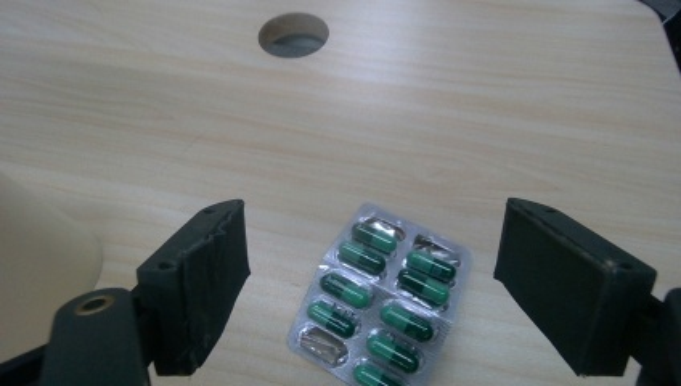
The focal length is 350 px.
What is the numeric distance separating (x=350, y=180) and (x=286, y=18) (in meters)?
0.15

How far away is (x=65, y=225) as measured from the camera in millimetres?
147

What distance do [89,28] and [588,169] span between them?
343 mm

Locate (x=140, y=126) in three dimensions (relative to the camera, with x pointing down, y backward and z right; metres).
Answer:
(-0.041, -0.208, -0.119)

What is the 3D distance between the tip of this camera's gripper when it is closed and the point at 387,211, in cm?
6.6

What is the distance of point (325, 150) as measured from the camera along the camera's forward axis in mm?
196

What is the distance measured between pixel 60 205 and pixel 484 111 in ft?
0.79

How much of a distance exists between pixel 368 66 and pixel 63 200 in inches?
7.58

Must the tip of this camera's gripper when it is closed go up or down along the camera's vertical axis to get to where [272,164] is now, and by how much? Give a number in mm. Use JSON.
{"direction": "up", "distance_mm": 24}

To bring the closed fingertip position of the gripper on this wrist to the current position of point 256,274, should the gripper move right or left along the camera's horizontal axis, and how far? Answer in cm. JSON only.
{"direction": "left", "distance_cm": 4.8}

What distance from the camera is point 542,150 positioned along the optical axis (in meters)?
0.19

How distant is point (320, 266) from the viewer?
153 millimetres

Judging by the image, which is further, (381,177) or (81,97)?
(81,97)

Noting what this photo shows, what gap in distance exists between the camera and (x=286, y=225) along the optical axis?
0.574 feet

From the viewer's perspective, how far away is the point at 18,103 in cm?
21.9

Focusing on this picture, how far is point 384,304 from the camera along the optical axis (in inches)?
5.41

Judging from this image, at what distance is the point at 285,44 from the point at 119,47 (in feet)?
0.38

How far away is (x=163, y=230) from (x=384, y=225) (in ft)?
0.36

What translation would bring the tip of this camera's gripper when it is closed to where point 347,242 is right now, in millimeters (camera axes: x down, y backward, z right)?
(12, -37, -5)

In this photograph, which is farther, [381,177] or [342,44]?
[342,44]

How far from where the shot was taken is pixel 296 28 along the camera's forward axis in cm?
25.8

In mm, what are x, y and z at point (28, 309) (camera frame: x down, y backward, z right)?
(43, -130, -117)

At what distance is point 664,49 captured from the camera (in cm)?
22.9

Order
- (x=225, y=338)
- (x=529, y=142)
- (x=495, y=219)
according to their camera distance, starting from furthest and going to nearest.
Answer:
(x=529, y=142) → (x=495, y=219) → (x=225, y=338)

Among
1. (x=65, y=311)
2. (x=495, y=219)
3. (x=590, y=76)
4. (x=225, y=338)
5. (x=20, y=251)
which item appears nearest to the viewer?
(x=65, y=311)

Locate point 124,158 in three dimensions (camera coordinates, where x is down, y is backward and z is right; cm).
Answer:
(-2.0, -19.7, -12.2)

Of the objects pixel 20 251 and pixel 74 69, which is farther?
pixel 74 69
